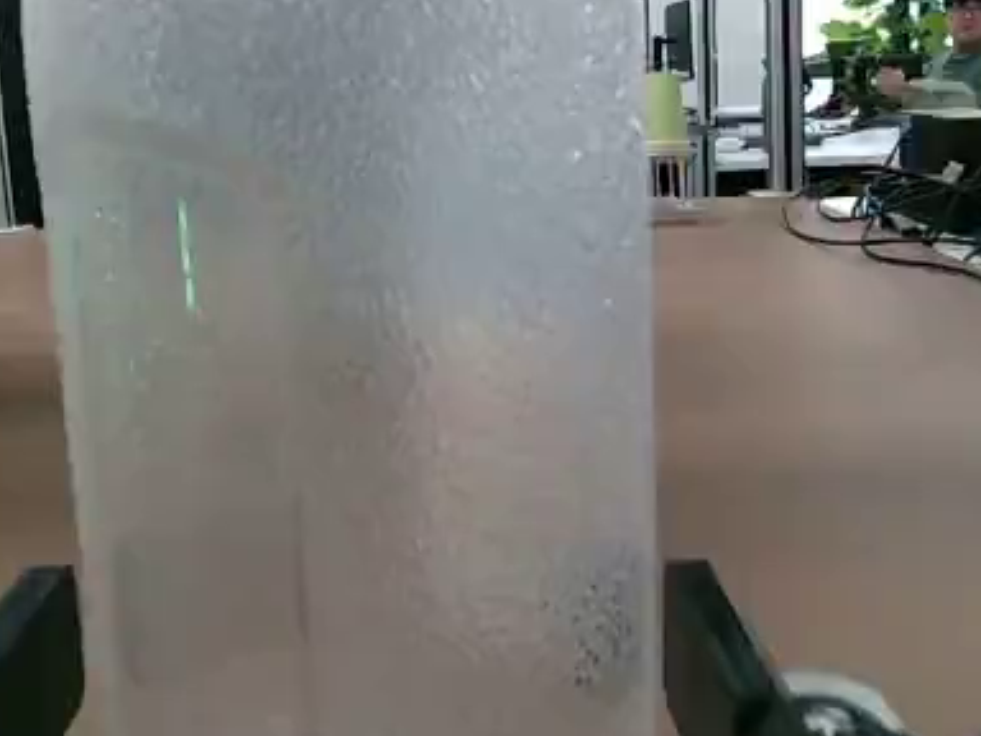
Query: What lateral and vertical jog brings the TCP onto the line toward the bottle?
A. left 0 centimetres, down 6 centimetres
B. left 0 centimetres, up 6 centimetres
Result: B.
